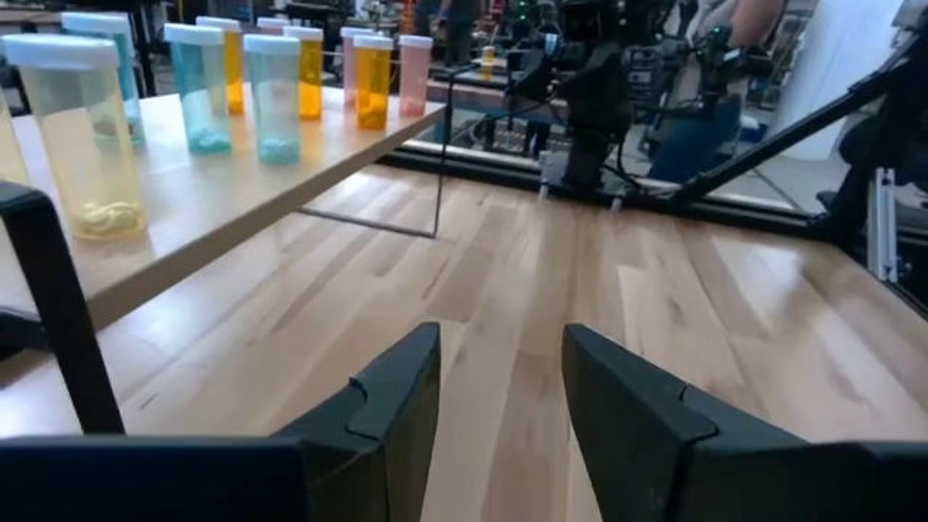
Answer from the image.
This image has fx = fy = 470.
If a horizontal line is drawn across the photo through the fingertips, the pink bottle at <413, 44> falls above it.
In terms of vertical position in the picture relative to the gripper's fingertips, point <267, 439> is further down.
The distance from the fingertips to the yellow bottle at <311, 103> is 0.304 m.
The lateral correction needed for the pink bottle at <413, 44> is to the left.
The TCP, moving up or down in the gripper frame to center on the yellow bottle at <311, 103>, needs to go 0.049 m up.
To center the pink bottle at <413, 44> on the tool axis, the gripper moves 0.055 m left and 0.094 m up.
